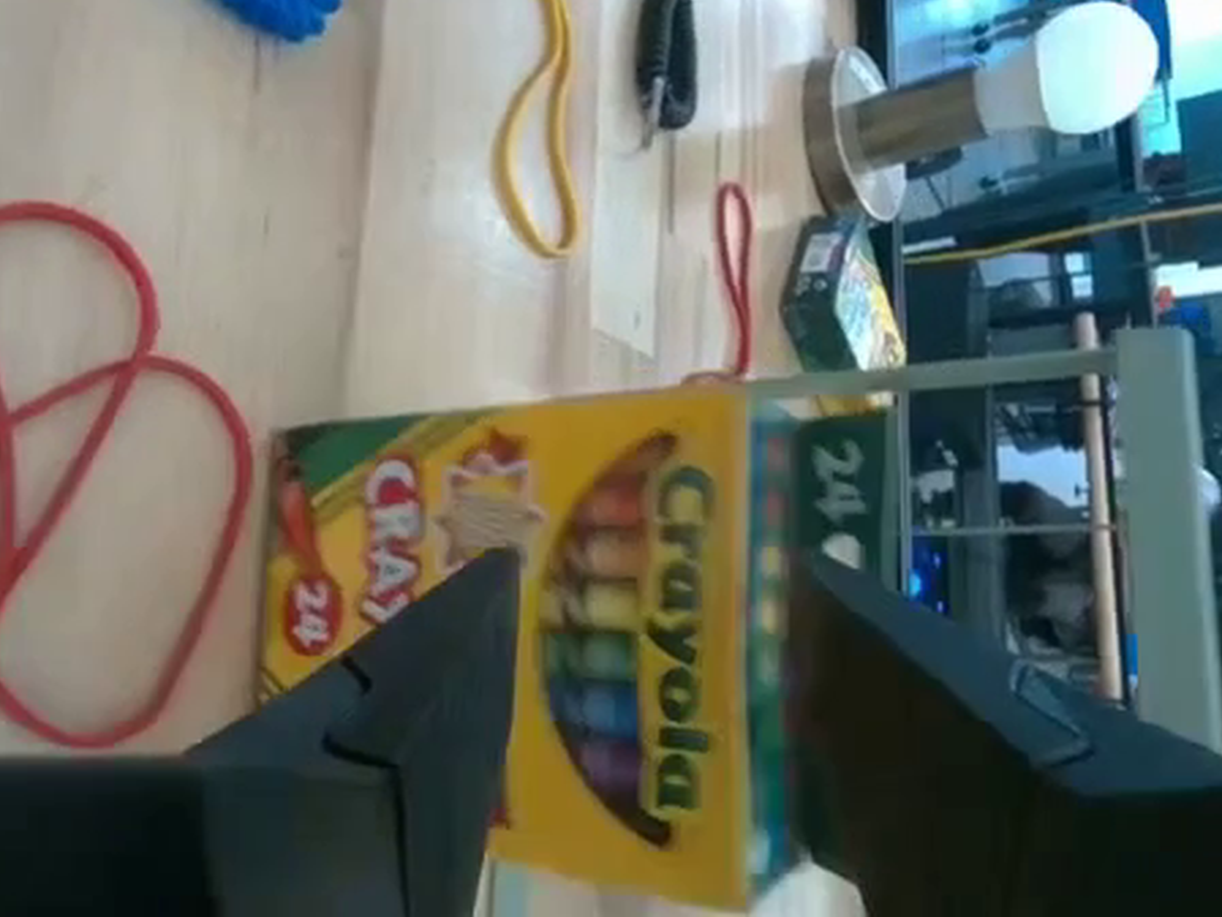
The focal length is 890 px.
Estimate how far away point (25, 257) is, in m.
0.138
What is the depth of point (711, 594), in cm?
12.4
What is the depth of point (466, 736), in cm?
7.8
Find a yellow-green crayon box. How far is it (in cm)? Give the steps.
Pixel: (627, 482)
Endpoints: (523, 862), (526, 408)
Size in the image = √((526 − 523)² + (862 − 408)²) = 454 px
Real size ≈ 7.0 cm
Depth = focal length × real size / size in the image = 890 × 7.0 / 454 = 13.7 cm
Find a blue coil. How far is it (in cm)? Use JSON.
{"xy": [287, 4], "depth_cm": 17.7}
